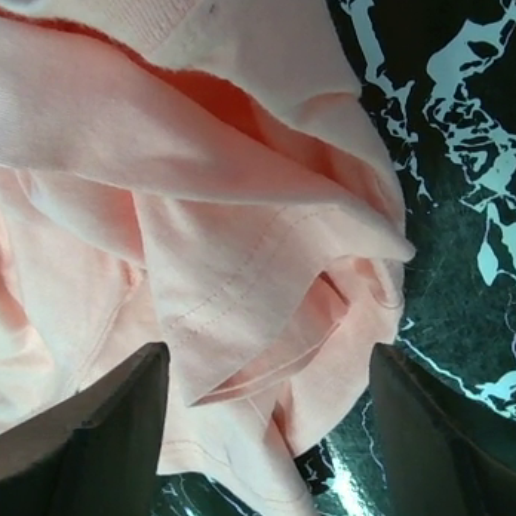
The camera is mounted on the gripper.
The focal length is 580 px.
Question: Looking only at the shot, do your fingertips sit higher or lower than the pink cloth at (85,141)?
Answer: lower

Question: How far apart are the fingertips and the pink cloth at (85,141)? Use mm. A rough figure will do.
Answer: 69

